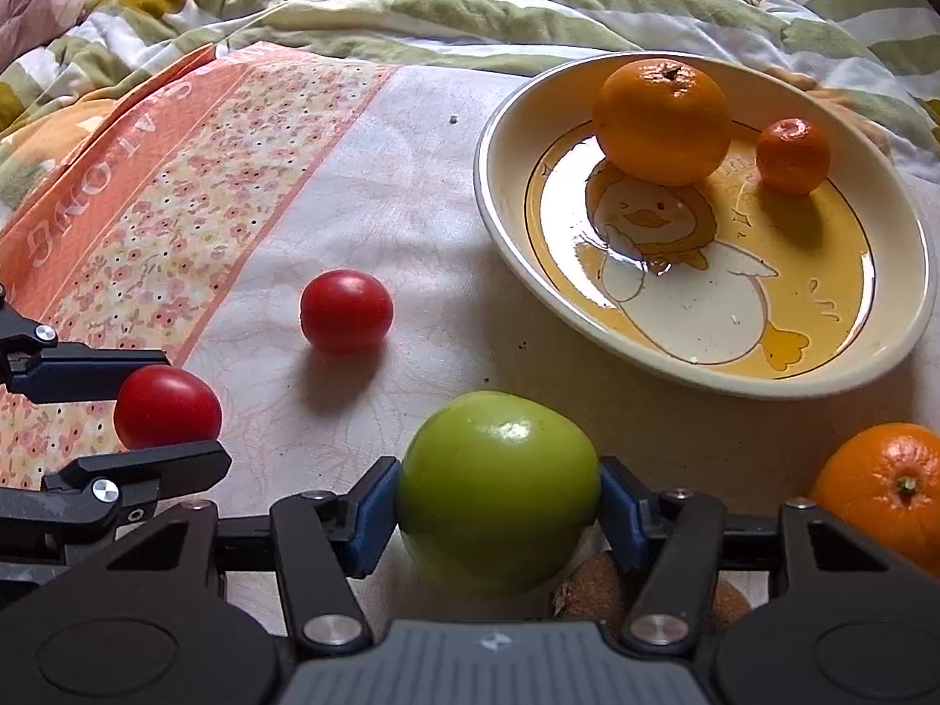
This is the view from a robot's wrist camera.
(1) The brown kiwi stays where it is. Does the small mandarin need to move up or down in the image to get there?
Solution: down
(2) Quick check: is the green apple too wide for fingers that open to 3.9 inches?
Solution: nope
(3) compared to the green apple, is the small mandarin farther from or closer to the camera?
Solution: farther
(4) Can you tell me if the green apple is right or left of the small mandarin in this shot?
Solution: left
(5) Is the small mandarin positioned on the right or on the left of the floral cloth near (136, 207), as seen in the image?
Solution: right
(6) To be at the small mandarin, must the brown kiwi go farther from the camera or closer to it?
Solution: farther
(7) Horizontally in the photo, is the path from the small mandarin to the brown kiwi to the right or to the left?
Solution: left
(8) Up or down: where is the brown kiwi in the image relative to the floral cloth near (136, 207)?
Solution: down
